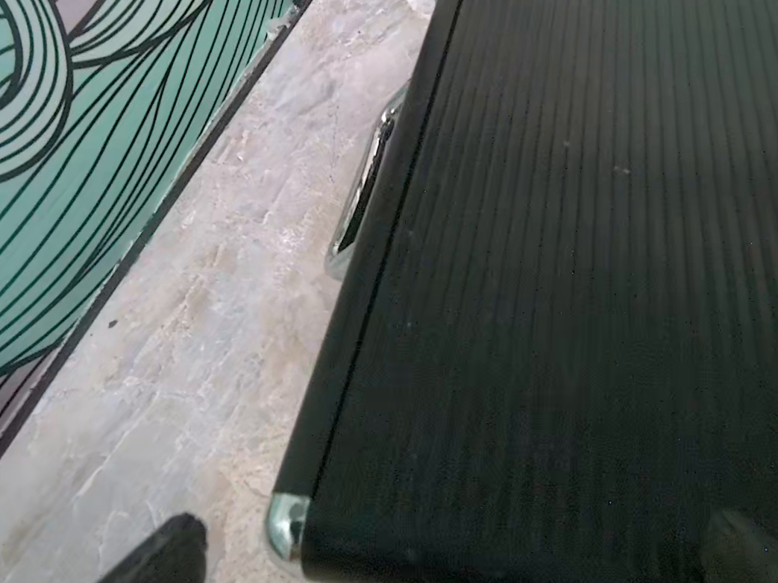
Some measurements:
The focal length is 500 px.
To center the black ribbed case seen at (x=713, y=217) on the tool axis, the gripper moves 0.077 m right and 0.029 m up.
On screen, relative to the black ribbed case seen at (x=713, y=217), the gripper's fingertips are lower.
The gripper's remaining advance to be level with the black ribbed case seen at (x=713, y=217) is 0.073 m.
